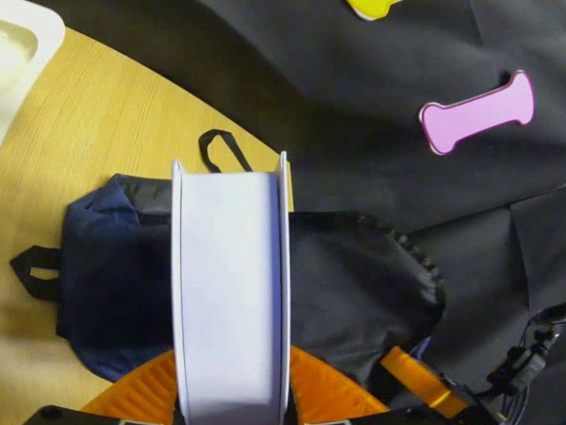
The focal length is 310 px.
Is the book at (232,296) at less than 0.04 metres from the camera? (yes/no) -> no
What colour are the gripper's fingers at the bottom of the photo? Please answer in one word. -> Orange
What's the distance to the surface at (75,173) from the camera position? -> 0.291 metres
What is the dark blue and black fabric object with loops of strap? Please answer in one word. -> Bag
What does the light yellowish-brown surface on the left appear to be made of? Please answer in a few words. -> Wood or wood-effect laminate
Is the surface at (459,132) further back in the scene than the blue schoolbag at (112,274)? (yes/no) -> yes
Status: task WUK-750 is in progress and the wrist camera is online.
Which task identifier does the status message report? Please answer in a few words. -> WUK-750
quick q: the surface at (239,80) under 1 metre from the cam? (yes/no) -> yes
